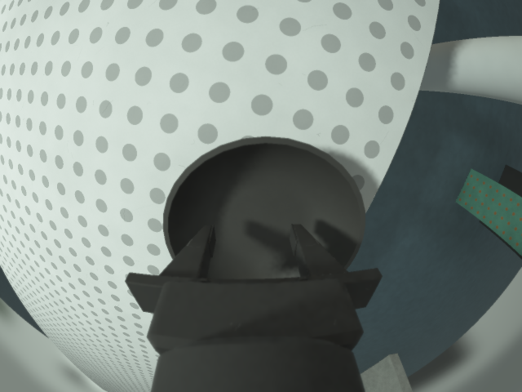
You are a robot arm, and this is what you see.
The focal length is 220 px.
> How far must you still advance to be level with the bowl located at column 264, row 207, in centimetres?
1.9
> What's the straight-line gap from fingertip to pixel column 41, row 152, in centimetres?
19.1
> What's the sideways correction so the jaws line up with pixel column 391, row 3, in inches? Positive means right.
3.5
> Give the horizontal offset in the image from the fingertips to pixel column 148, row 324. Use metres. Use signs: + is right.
-0.130
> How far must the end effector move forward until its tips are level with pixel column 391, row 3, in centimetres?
2.6
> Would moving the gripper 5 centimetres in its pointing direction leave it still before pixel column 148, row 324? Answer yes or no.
No
